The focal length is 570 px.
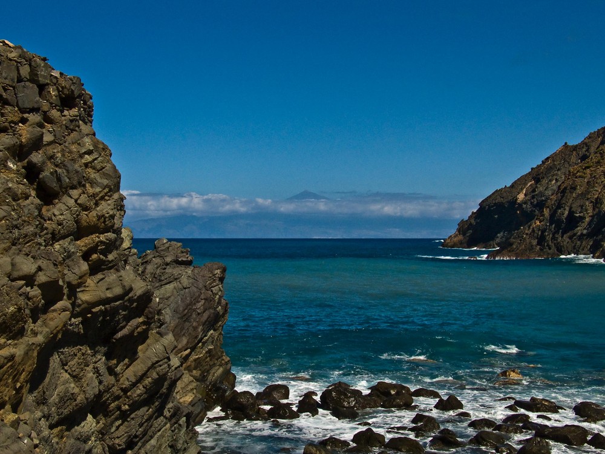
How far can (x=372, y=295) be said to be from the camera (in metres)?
68.8

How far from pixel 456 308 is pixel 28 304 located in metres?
53.0

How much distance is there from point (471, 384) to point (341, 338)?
13349 mm

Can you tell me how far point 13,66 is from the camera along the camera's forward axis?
12.4 m

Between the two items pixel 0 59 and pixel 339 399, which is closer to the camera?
pixel 0 59

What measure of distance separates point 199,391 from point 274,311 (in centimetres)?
2816

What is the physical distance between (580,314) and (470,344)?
18356 millimetres

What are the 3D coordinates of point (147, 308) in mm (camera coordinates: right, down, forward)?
(-4479, 2358, 16375)

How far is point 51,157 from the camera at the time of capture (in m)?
13.3

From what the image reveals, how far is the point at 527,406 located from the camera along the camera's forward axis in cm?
2695

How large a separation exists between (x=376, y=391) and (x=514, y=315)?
102 feet

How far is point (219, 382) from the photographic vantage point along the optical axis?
28.7 m

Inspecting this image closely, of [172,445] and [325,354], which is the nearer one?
[172,445]

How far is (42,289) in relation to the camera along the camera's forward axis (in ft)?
39.0

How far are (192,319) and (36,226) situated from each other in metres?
15.1

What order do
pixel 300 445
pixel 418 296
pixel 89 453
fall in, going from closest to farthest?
pixel 89 453 → pixel 300 445 → pixel 418 296

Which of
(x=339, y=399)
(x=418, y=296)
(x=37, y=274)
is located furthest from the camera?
(x=418, y=296)

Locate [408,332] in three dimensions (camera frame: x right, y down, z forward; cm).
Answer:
(863, 858, 4619)

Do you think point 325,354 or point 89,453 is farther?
point 325,354

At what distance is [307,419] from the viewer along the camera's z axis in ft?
85.7

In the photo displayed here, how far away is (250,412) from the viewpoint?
26.4 meters

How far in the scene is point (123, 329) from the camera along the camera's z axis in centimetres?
1545

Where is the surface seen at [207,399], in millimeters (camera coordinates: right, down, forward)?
(-4642, 8384, 27531)
